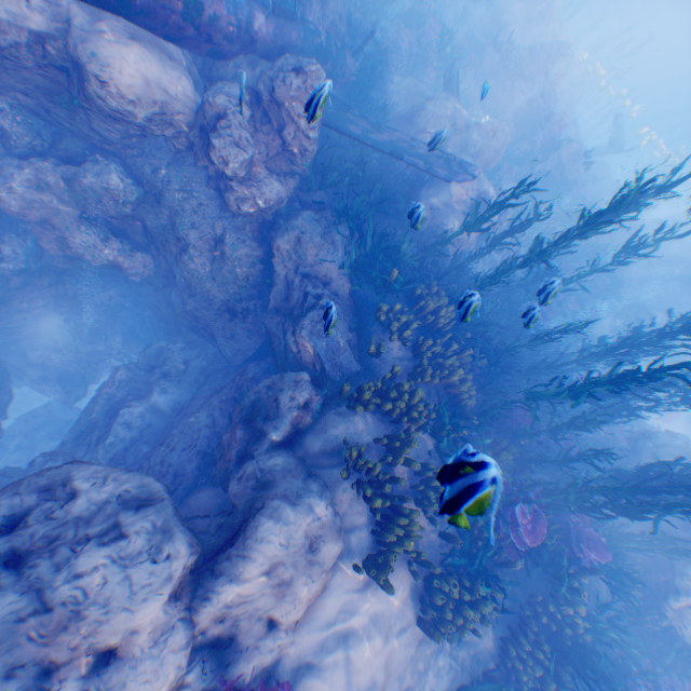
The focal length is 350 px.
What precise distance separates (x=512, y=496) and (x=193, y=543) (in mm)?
6803

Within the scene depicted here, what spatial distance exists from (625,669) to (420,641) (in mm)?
6741

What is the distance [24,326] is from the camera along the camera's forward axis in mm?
11523

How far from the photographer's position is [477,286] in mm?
9391

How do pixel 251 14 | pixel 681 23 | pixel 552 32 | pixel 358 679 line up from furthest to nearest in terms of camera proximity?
1. pixel 681 23
2. pixel 552 32
3. pixel 251 14
4. pixel 358 679

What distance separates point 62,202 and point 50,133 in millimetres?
1566

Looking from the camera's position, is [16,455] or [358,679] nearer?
[358,679]

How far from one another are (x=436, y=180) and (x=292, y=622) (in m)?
12.4

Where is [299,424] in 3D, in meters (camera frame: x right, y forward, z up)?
(-0.98, 7.36, -1.69)

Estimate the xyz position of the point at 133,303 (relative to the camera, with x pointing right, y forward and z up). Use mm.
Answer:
(-8333, 13570, 1633)

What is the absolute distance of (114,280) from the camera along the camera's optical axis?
12406 millimetres

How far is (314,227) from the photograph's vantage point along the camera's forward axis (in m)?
9.08

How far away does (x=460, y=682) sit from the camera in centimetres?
727

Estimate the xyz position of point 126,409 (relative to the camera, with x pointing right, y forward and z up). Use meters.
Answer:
(-6.48, 10.23, -1.90)

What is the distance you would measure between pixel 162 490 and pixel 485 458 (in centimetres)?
499

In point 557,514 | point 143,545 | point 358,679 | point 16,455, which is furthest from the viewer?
point 16,455

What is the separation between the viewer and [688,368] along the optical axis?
602cm

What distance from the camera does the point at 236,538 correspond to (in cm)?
554

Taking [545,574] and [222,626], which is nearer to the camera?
[222,626]

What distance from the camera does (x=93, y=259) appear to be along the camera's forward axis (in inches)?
367

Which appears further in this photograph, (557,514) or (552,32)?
(552,32)

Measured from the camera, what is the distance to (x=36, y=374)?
1319cm

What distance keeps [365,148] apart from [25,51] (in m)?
8.08
